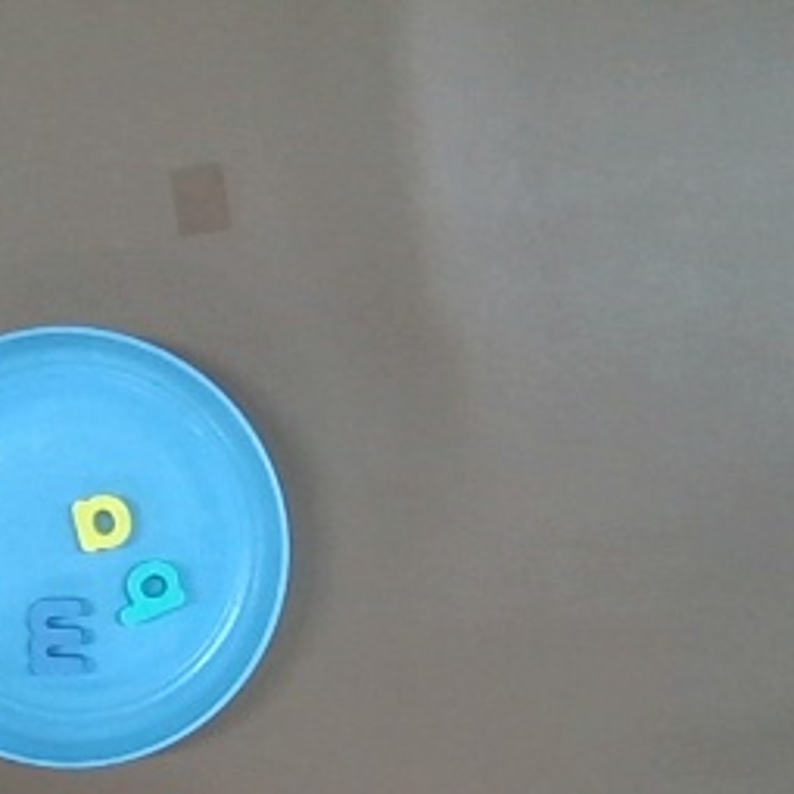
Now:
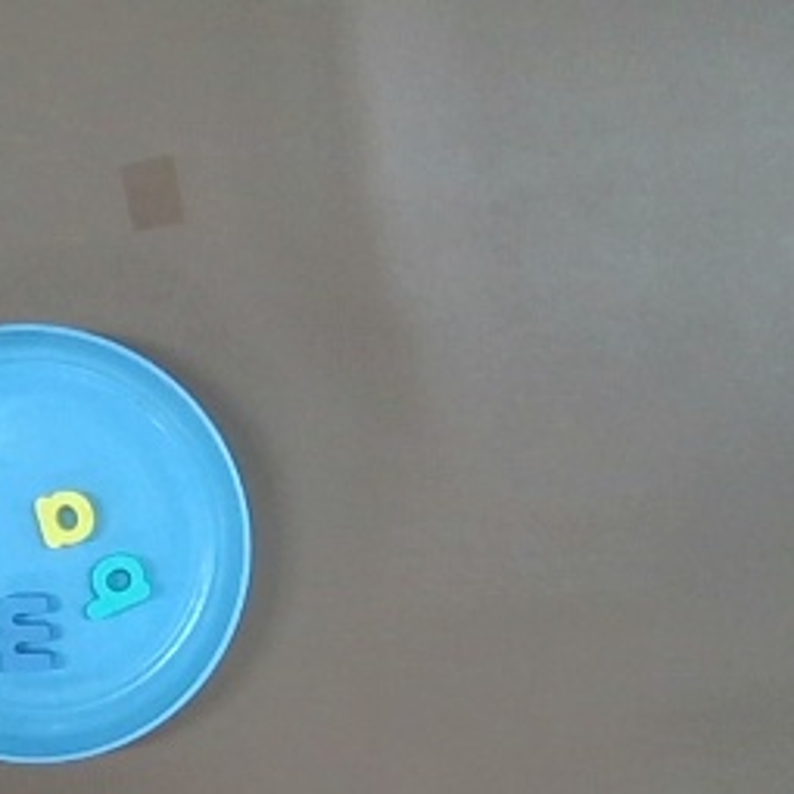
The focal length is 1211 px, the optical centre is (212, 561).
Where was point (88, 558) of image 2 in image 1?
[124, 564]
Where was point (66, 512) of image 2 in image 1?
[103, 516]
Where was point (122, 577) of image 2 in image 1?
[157, 583]
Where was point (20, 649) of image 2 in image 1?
[52, 652]
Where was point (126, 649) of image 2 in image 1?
[158, 655]
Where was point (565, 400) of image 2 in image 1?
[606, 418]
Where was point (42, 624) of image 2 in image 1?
[74, 628]
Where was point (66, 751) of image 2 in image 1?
[96, 757]
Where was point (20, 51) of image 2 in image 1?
[72, 52]
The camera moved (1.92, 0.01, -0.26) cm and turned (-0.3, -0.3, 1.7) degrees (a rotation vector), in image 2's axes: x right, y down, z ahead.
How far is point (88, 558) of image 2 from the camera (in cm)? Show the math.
Same point in image 1: (124, 564)
Lens distortion: small
Without the rotation = (124, 564) rotated by (0.3, 0.3, -1.7) degrees = (130, 560)
Shift in x = 130 - 88 = 42 px
Pixels from centre = 130 - 212 = -82 px
Depth = (focal length · move right - pixels from centre · move ahead) / shift = (1211 · 1.92 - (-82) · (-0.26)) / 42 = (2325.12 - 21.32) / 42 = 2303.8 / 42 = 54.9 cm
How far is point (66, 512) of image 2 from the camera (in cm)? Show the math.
Same point in image 1: (103, 516)
Lens distortion: small
Without the rotation = (103, 516) rotated by (0.3, 0.3, -1.7) degrees = (108, 513)
Shift in x = 108 - 66 = 42 px
Pixels from centre = 108 - 212 = -104 px
Depth = (focal length · move right - pixels from centre · move ahead) / shift = (1211 · 1.92 - (-104) · (-0.26)) / 42 = (2325.12 - 27.04) / 42 = 2298.08 / 42 = 54.7 cm
